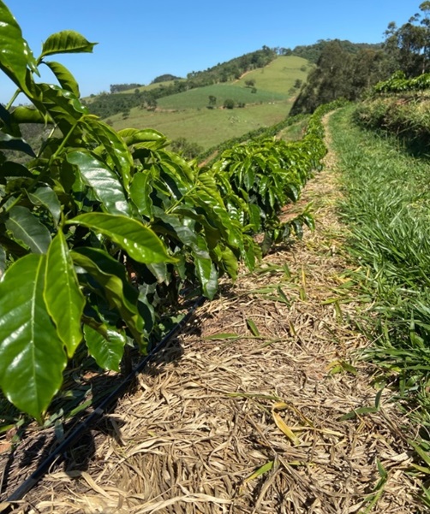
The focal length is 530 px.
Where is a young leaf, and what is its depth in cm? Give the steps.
Pixel: (63, 293)
Edges: (58, 231), (72, 355)
Size in pixels = sqrt((72 - 58)^2 + (355 - 231)^2) = 125 px
Real size: about 12.0 cm
Distance = focal length * real size / size in pixels = 530 * 12.0 / 125 = 50.9 cm
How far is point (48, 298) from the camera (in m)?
0.51
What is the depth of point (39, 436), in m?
0.53
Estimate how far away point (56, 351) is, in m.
0.51
